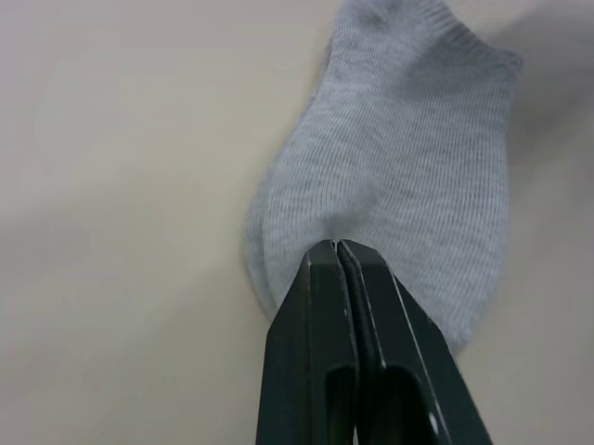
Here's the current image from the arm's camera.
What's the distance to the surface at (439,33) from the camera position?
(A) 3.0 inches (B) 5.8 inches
B
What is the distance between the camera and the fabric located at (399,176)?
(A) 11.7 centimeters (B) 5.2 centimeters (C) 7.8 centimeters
A
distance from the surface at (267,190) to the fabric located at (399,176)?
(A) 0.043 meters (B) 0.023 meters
A
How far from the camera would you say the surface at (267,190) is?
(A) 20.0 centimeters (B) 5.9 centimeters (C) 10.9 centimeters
C
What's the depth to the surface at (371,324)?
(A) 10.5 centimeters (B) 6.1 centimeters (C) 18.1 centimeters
B
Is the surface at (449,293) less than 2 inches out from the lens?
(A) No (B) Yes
A
